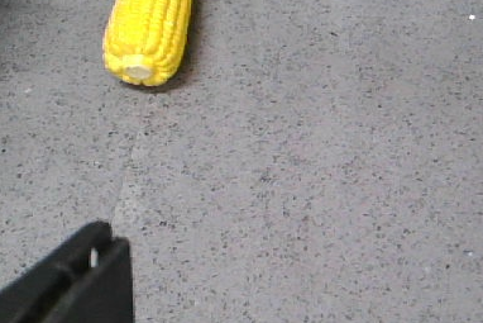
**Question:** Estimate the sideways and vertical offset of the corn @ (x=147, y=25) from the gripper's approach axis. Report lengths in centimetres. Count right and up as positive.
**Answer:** -10.0, -2.9

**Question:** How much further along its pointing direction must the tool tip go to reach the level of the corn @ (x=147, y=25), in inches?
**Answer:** 11.2

